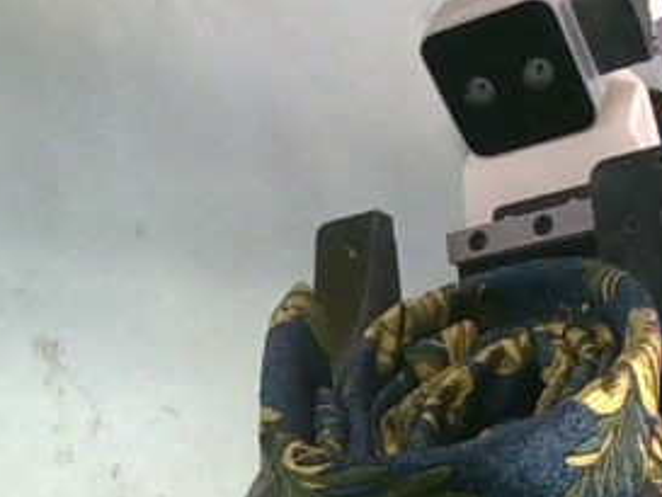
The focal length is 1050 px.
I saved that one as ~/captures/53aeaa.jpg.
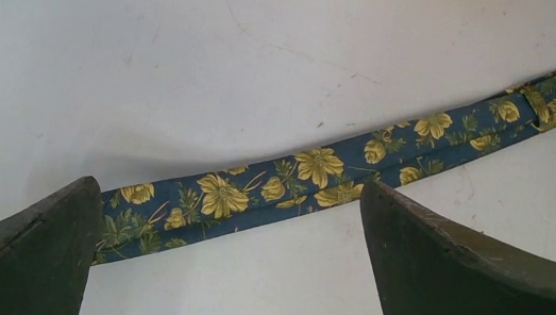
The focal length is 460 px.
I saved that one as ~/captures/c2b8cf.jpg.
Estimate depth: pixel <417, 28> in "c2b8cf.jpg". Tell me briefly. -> Somewhere near 47.4 cm.
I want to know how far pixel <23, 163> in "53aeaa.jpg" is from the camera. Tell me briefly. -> Maybe 43.2 cm.
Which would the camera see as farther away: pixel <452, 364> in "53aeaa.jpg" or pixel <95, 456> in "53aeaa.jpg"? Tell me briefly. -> Pixel <95, 456> in "53aeaa.jpg" is farther.
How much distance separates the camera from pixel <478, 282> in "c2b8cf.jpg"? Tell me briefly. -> Pixel <478, 282> in "c2b8cf.jpg" sits about 8.2 cm away.
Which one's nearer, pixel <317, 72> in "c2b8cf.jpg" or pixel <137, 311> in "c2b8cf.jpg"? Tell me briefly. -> Pixel <137, 311> in "c2b8cf.jpg" is closest.
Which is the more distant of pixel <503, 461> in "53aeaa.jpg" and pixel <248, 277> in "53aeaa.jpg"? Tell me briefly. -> Pixel <248, 277> in "53aeaa.jpg" lies farther out.
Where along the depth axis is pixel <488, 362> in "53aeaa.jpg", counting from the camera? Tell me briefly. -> It's 13.9 cm away.
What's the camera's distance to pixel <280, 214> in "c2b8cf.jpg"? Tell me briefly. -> That's 37.5 cm.
